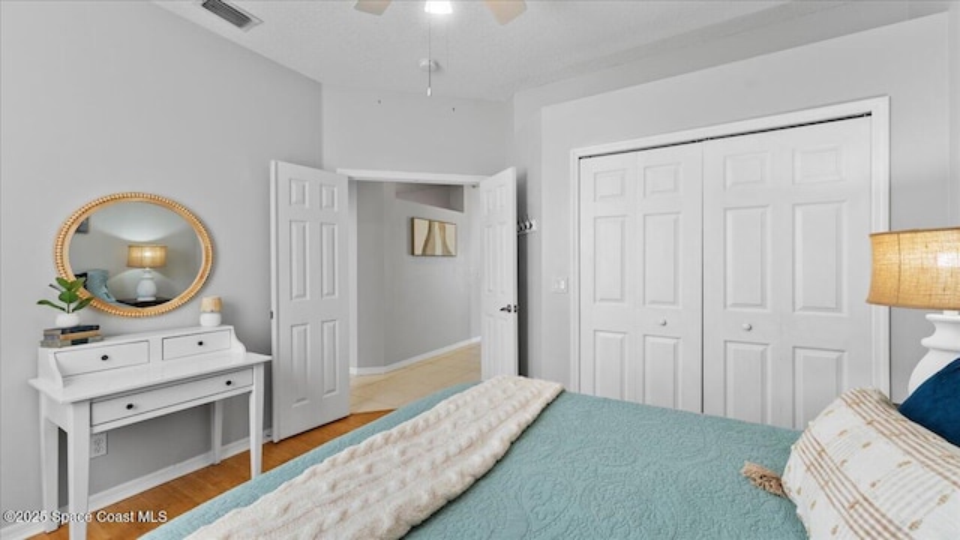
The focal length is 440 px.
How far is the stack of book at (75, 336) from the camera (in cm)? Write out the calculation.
Endpoints: (41, 340), (101, 332)
Actual size ≈ 28.4 cm
Size in pixels = √((101 - 41)² + (340 - 332)²) = 61 px
Depth = focal length × actual size / size in pixels = 440 × 28.4 / 61 = 204.9 cm
